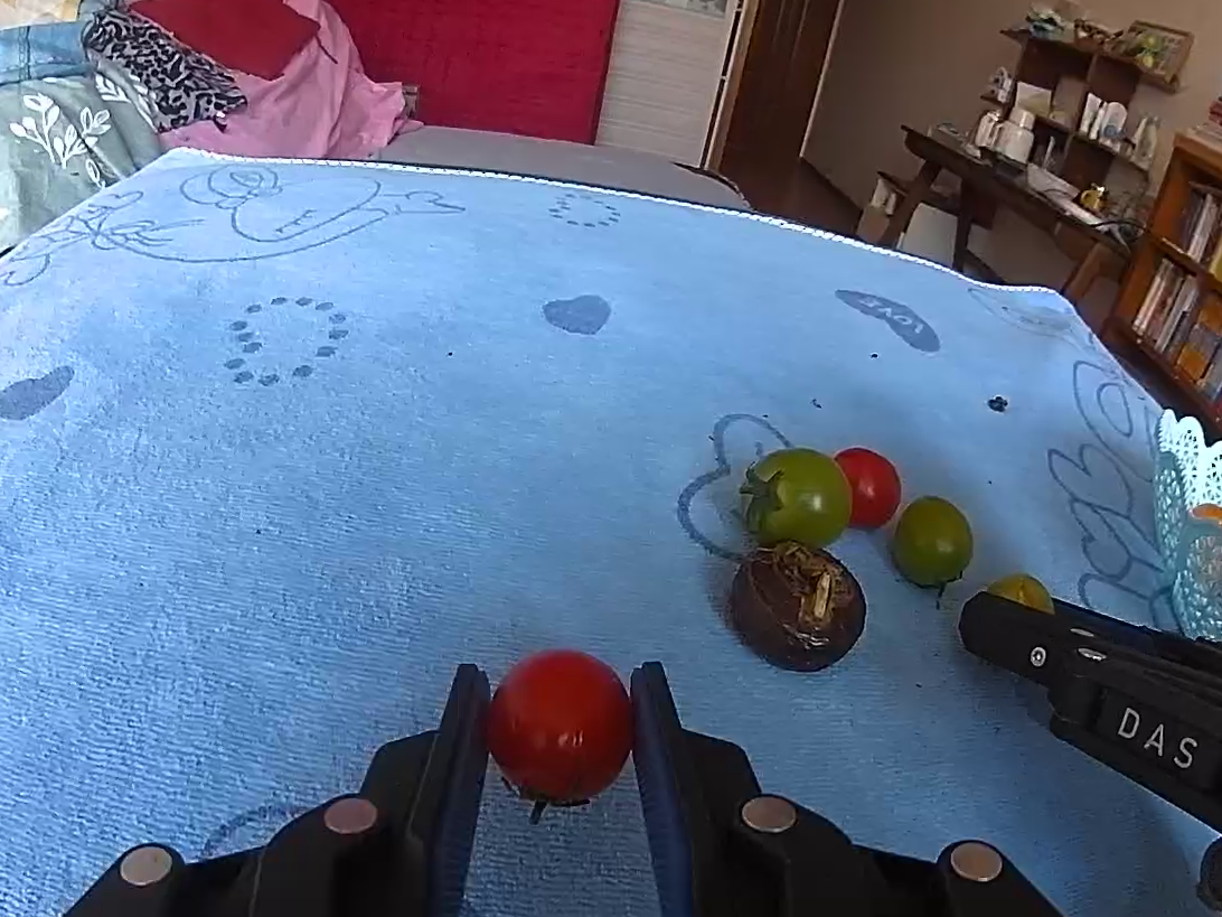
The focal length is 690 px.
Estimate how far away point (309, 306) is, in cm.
27.3
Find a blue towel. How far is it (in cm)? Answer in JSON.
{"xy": [177, 524], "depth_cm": 17.4}
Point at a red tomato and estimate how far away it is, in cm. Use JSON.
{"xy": [563, 721], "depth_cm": 10.7}
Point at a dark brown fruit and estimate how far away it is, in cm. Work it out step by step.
Location: (792, 600)
Opposite edges: (757, 653), (834, 558)
Span in the image = sqrt((834 - 757)**2 + (653 - 558)**2) = 122 px
Real span ~ 3.2 cm
Depth = focal length * real span / span in the image = 690 * 3.2 / 122 = 18.1 cm
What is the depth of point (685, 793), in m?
0.08
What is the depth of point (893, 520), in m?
0.23
